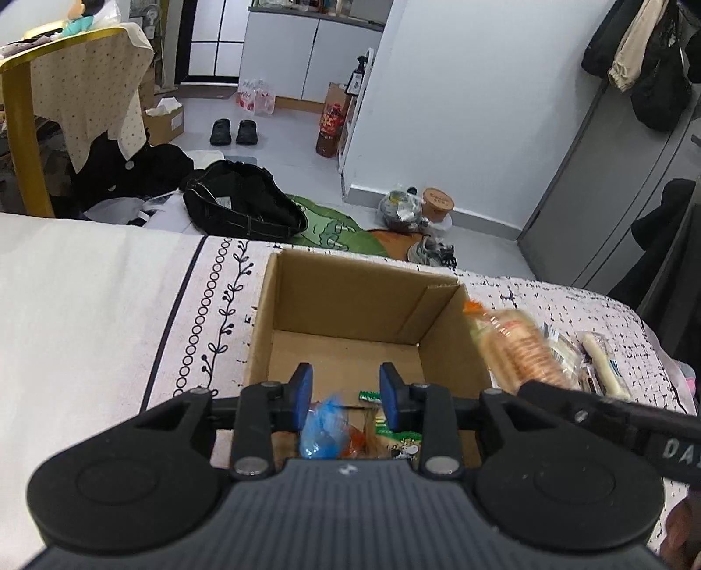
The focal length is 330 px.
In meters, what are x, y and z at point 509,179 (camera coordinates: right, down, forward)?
(0.751, -0.522, 1.308)

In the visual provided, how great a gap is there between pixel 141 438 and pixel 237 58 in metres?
3.04

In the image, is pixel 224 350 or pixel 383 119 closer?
pixel 224 350

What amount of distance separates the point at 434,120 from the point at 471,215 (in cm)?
49.6

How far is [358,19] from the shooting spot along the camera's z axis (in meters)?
1.76

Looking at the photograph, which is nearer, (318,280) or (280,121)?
(318,280)

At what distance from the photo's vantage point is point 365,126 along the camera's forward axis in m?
1.19

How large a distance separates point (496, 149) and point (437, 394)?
143.1 centimetres

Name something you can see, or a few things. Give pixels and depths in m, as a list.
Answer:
- cardboard box [364,325]: 0.297 m

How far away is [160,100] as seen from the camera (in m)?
1.40

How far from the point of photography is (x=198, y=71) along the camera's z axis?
219.0 centimetres

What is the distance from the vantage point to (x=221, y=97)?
208.7 cm

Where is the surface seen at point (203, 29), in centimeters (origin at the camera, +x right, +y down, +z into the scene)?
(-123.0, -224.9, 188.9)

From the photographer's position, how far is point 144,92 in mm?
1213

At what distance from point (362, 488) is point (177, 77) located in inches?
128.53

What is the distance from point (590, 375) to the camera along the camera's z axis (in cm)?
32.8

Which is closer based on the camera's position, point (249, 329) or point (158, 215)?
point (249, 329)

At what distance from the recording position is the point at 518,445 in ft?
0.20
